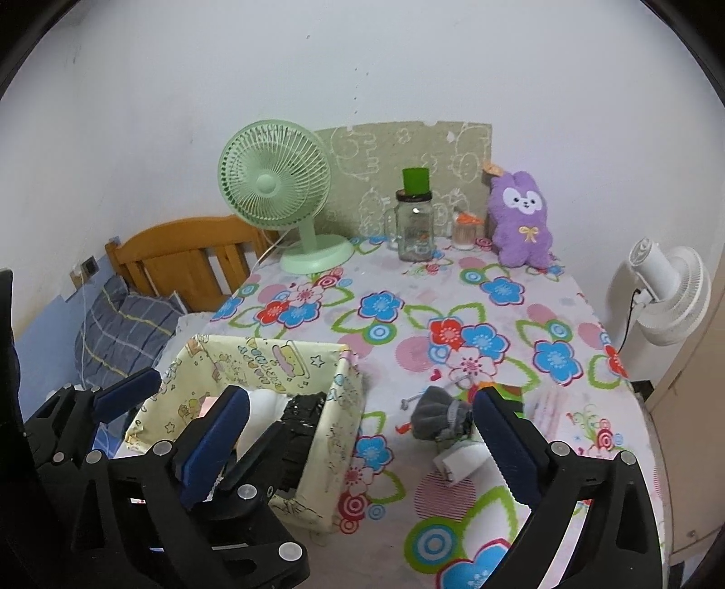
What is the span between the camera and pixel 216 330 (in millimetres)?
457

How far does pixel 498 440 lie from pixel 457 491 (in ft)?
0.591

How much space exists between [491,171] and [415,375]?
478 millimetres

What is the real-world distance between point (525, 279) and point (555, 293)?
67 millimetres

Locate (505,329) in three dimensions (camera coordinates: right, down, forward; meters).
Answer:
(0.213, 0.027, 0.371)

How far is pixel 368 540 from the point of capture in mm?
185

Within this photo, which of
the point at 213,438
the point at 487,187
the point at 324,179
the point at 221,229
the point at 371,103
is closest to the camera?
the point at 213,438

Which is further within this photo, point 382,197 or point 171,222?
point 171,222

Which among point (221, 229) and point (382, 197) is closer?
point (382, 197)

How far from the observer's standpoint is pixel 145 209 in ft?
2.480

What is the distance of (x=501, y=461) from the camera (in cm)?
8.0

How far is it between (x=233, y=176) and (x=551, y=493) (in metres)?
0.550

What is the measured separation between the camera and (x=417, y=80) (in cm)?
43.7

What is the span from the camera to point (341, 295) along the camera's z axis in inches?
19.42

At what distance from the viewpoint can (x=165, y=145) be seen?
59.7 cm

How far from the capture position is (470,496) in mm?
204

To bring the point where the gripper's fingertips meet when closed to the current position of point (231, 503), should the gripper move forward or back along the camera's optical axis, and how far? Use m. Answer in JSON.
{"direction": "back", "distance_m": 0.061}

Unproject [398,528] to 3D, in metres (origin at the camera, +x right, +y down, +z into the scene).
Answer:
(0.034, 0.193, 0.191)

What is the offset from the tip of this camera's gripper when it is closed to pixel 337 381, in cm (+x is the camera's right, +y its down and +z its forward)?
(-2.0, 2.0, 9.1)

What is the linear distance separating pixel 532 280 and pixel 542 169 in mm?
288

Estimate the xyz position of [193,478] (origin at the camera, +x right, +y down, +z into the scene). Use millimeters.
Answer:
(-50, 51, 62)

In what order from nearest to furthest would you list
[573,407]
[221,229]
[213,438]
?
1. [213,438]
2. [573,407]
3. [221,229]

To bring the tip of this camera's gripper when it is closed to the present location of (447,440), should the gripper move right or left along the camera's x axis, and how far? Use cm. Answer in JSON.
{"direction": "right", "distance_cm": 8.9}

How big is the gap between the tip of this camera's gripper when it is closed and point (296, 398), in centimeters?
15.1

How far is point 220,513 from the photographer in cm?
6.3

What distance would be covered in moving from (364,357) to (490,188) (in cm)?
48.9

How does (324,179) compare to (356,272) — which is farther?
(356,272)
